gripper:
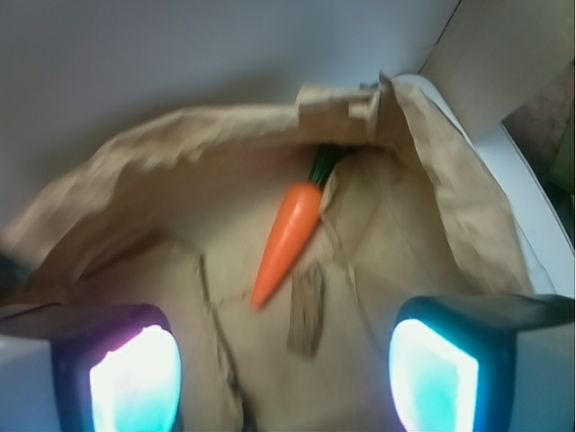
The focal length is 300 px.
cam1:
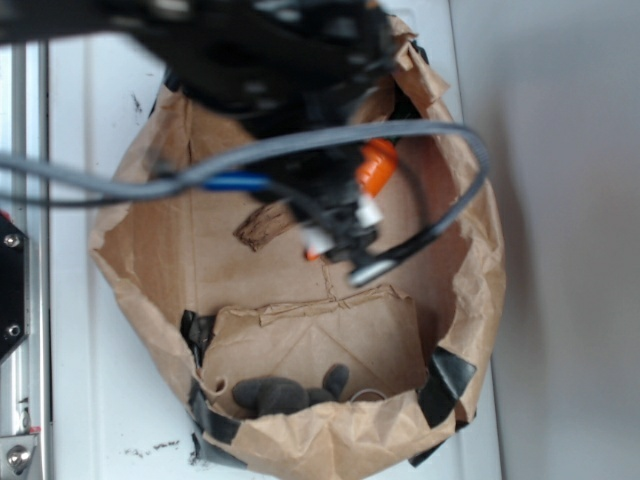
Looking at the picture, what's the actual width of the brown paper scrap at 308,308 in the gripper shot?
Approx. 2.3 centimetres

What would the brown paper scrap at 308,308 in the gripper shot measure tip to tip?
Approx. 6.3 centimetres

